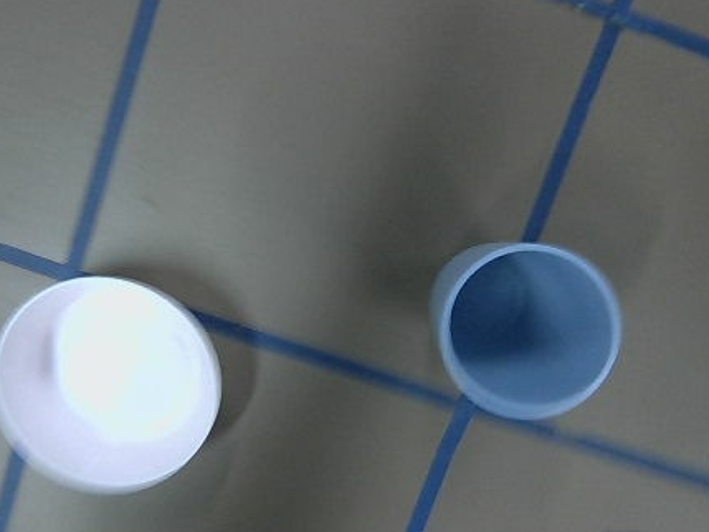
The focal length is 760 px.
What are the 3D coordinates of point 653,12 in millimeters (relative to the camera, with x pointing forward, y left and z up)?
(435, -164, 140)

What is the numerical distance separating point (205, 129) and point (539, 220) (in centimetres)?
20.1

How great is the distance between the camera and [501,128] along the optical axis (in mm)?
444

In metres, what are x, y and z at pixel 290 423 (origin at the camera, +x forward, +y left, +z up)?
(0.471, 0.040, -0.098)

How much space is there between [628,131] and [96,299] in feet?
1.061

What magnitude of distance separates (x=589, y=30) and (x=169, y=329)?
0.973 feet

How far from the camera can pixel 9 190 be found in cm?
44.5

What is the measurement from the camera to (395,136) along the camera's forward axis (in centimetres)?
44.3

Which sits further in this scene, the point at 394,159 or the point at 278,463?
the point at 278,463

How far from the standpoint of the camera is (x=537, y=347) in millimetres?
445

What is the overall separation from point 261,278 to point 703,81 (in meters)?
0.273

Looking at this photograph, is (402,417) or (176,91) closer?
(176,91)

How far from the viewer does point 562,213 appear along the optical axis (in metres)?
0.452

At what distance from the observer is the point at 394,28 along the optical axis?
1.423 ft

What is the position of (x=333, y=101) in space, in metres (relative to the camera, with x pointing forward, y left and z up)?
(0.440, 0.012, 0.094)

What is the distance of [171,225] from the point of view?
450mm

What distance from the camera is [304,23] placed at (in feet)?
1.418

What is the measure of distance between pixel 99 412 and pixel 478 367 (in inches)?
9.06

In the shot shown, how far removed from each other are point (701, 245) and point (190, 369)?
1.017ft

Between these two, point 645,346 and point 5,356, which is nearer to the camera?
point 5,356

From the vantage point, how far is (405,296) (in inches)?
18.05
